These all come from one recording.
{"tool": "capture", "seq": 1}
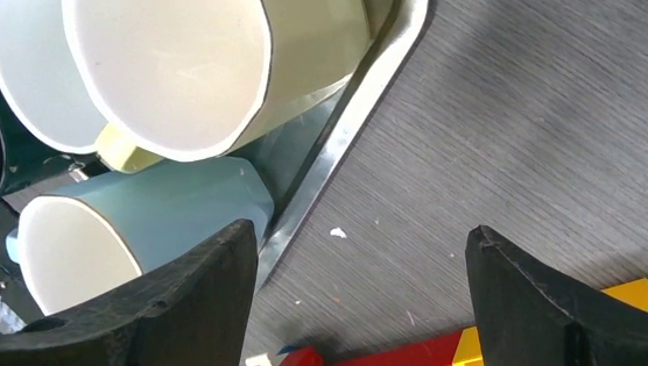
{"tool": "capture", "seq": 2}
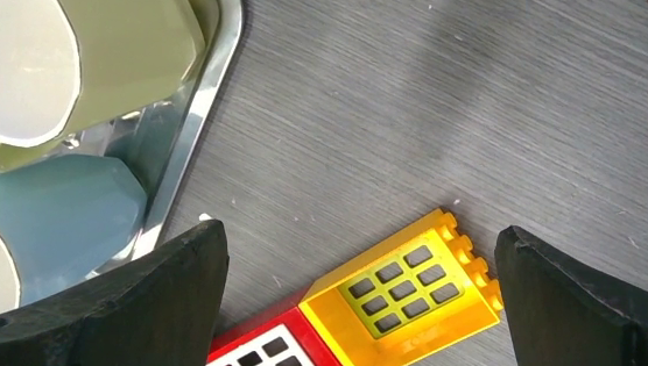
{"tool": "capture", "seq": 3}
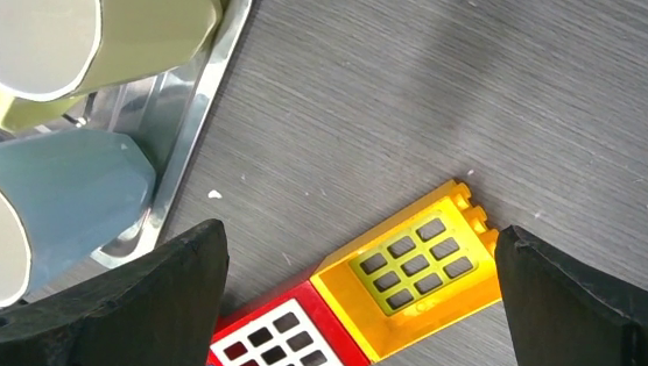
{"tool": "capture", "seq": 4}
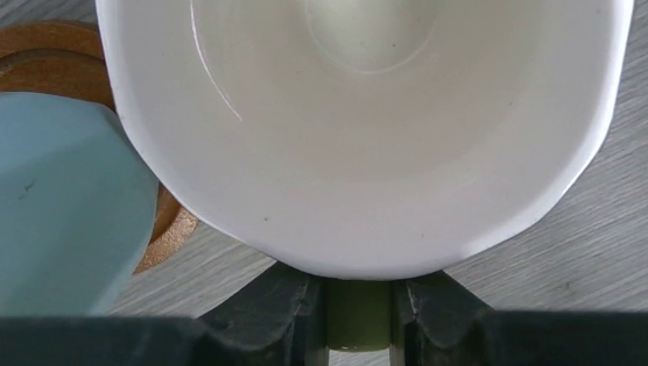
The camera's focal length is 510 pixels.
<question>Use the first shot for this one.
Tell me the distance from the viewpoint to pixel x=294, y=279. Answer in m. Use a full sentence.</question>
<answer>The depth of pixel x=294, y=279 is 0.326 meters.</answer>
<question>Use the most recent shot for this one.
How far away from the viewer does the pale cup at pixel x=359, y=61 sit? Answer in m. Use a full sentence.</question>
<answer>The range from the camera to the pale cup at pixel x=359, y=61 is 0.175 meters.</answer>
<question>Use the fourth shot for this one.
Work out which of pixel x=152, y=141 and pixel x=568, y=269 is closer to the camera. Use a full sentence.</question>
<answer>The nearer to the camera, of pixel x=152, y=141 and pixel x=568, y=269, is pixel x=152, y=141.</answer>
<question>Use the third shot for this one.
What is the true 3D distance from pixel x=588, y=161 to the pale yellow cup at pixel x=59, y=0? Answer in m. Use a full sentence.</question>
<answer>The estimated distance from the pale yellow cup at pixel x=59, y=0 to pixel x=588, y=161 is 0.278 meters.</answer>
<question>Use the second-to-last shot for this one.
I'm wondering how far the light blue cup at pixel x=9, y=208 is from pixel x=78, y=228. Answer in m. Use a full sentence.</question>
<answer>The segment joining pixel x=78, y=228 and the light blue cup at pixel x=9, y=208 has a length of 0.037 meters.</answer>
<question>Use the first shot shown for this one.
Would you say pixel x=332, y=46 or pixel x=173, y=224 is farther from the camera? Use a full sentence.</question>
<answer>Between pixel x=173, y=224 and pixel x=332, y=46, the one that lies farther from the camera is pixel x=173, y=224.</answer>
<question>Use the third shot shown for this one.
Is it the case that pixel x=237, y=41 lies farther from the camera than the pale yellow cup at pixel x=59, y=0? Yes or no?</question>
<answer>Yes.</answer>
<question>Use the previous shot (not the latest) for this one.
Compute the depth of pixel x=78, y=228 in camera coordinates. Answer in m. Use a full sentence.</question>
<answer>Along the camera's viewing axis, pixel x=78, y=228 is 0.284 meters out.</answer>
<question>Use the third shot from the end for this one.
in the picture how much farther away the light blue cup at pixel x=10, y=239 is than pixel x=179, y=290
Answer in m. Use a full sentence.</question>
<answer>Relative to the camera, the light blue cup at pixel x=10, y=239 is deeper than pixel x=179, y=290 by 0.146 meters.</answer>
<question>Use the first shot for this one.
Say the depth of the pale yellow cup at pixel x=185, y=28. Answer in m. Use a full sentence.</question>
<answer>As far as I can tell, the pale yellow cup at pixel x=185, y=28 is 0.206 meters from the camera.</answer>
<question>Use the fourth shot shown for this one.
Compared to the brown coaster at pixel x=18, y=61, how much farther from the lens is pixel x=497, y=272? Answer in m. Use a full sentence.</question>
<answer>The range offset of pixel x=497, y=272 beyond the brown coaster at pixel x=18, y=61 is 0.035 meters.</answer>
